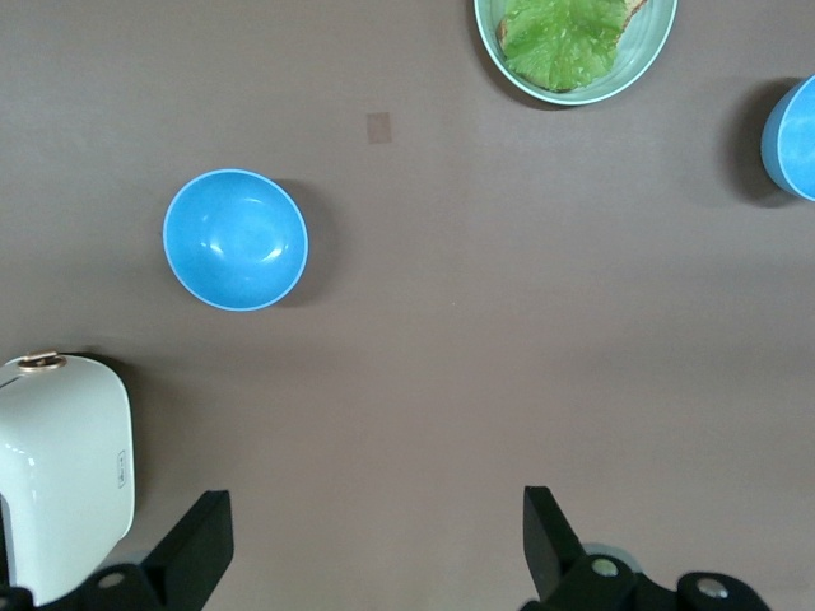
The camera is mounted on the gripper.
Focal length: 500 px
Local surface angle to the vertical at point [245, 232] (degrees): 90°
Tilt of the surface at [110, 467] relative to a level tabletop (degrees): 86°
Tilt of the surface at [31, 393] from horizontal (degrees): 87°
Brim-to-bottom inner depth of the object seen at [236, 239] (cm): 5cm
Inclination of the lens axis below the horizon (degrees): 78°
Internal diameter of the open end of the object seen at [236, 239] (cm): 13cm
